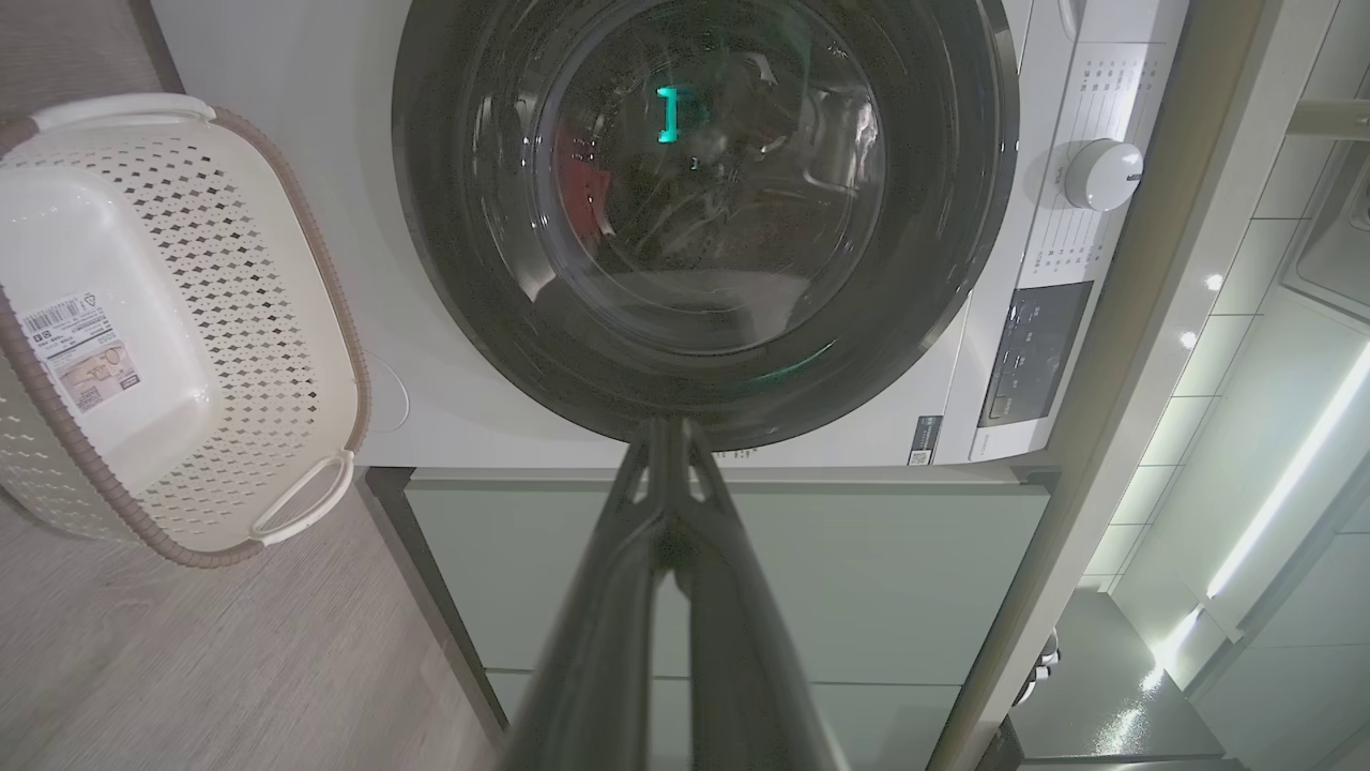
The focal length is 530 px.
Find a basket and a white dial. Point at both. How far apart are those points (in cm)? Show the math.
Basket: at (183, 371), depth ~ 46.4 cm
White dial: at (1106, 167), depth ~ 41.5 cm
Gap in the image plane ~ 81.7 cm
Depth gap = 46.4 - 41.5 = 4.9 cm
Distance = sqrt(gap in the image plane**2 + depth gap**2) = sqrt(81.7**2 + 4.9**2) = 81.8 cm
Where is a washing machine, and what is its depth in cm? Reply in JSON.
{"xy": [744, 212], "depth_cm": 47.4}
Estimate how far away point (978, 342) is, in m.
0.51
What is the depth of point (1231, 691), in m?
1.26
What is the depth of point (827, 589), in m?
0.69
